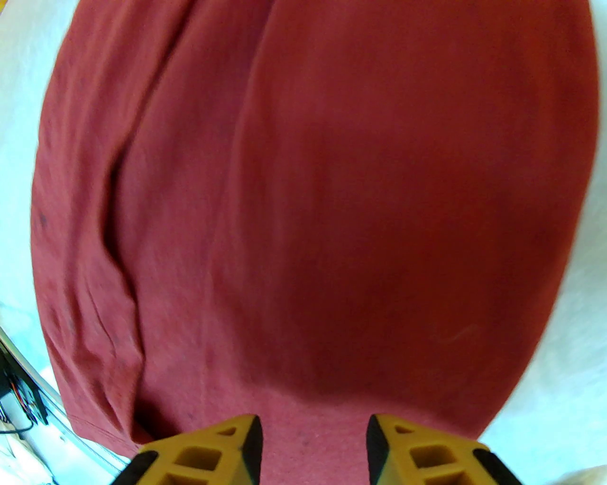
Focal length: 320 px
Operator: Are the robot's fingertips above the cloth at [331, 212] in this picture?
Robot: no
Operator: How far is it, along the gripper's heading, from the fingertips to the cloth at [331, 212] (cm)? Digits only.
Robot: 4
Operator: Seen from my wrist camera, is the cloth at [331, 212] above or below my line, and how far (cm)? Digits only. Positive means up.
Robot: +5
